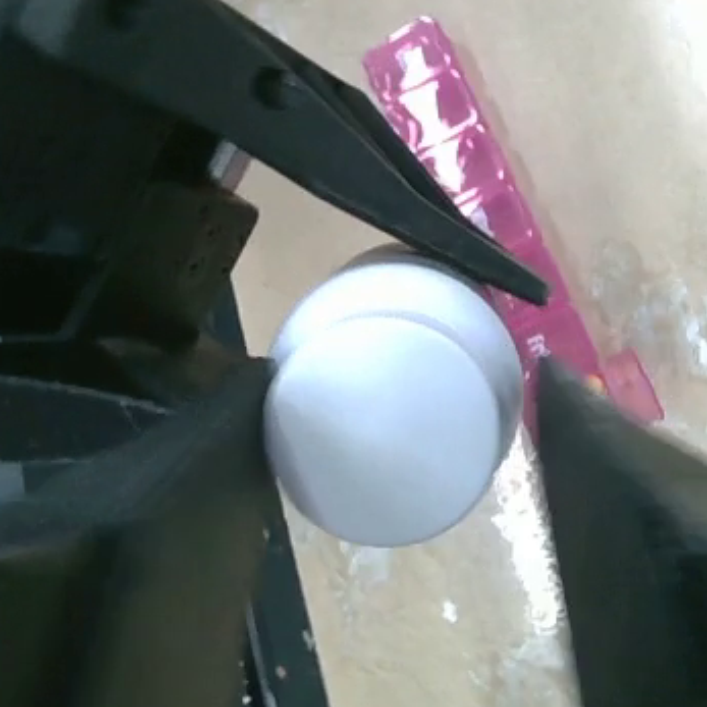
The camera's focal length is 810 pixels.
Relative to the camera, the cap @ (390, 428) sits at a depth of 13 centimeters.
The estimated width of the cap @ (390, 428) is 5 centimeters.
